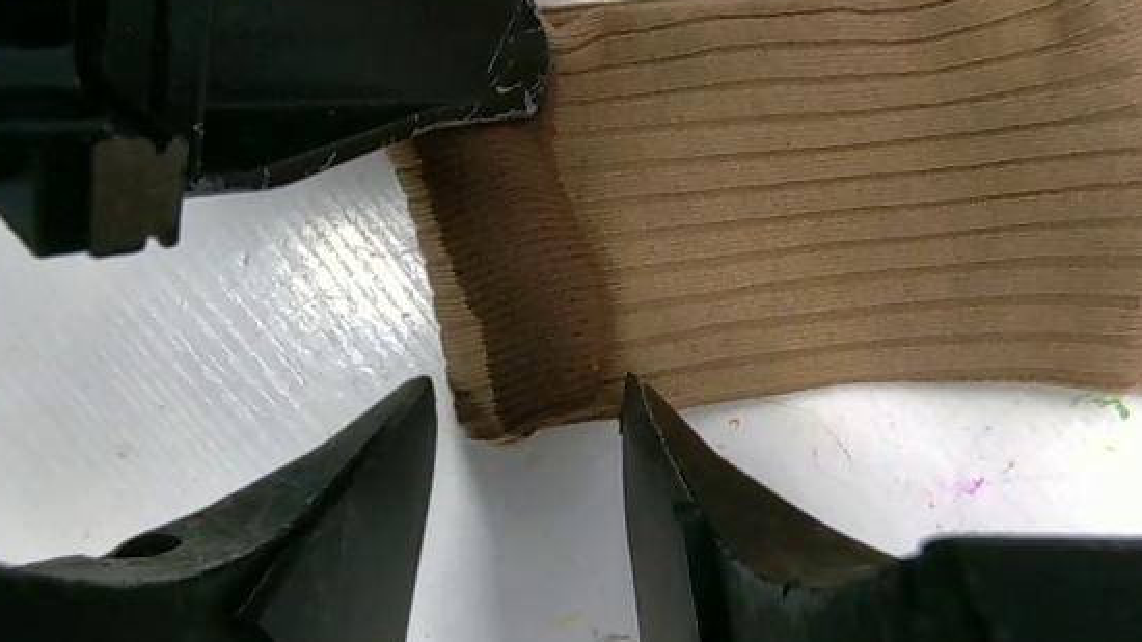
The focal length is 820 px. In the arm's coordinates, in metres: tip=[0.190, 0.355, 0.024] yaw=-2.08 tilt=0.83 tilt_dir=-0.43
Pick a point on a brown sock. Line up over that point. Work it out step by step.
Brown sock: at (918, 169)
Spot straight below the gripper: (527, 400)
Gap right in the image ≈ 0.071 m
Gap up in the image ≈ 0.042 m
Image right, in the arm's axes = (cos(yaw), sin(yaw)) = (cos(-2.08), sin(-2.08)) = (-0.487, -0.873)
Image up, in the arm's axes = (-sin(yaw), cos(yaw)) = (0.873, -0.487)
Move = gap right × image right + gap up × image up = 0.071 × (-0.487, -0.873) + 0.042 × (0.873, -0.487) = (0.002, -0.082) m
New position = tip + move = (0.190, 0.355) + (0.002, -0.082) = (0.192, 0.273) m
Distance to move = √(0.002² + (-0.082)²) = 0.082 m
Lined up before moving (within 0.02 m)? 0.082 ≥ 0.02, so no
